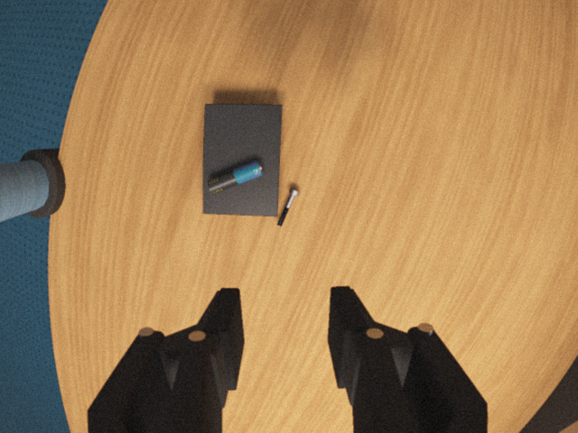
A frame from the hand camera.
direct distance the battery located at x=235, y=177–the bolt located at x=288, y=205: 7 centimetres
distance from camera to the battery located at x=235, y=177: 26 centimetres
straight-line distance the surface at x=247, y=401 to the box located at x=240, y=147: 36 centimetres
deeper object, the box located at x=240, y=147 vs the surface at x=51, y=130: the surface at x=51, y=130
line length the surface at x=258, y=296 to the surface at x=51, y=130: 136 centimetres
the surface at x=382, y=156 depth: 31 centimetres
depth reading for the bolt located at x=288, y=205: 31 centimetres
